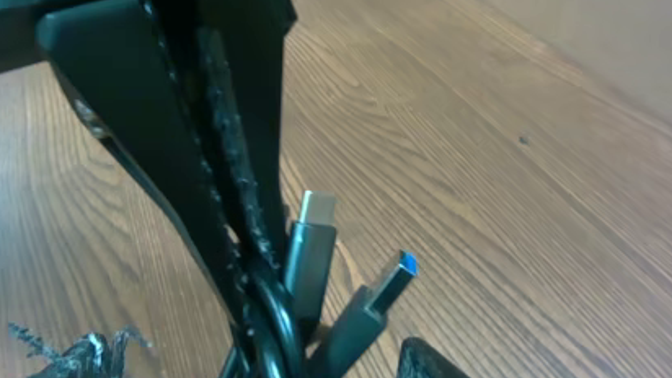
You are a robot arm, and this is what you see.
> Which lies at the greater depth: point x=475, y=152 or point x=216, y=13?
point x=475, y=152
> Please tell me the depth of point x=85, y=237 as seen from the camera.
roughly 43.2 cm
> Checking: how far is point x=669, y=241 from my camera right now?
roughly 47.1 cm
> Depth to point x=180, y=194, please.
roughly 10.8 cm
> Which is the more distant of point x=457, y=137 and point x=98, y=49?
point x=457, y=137
> I want to know how far point x=216, y=13 is from point x=85, y=237.
roughly 38.8 cm
> How far is point x=669, y=241 away from point x=457, y=137?
roughly 19.5 cm
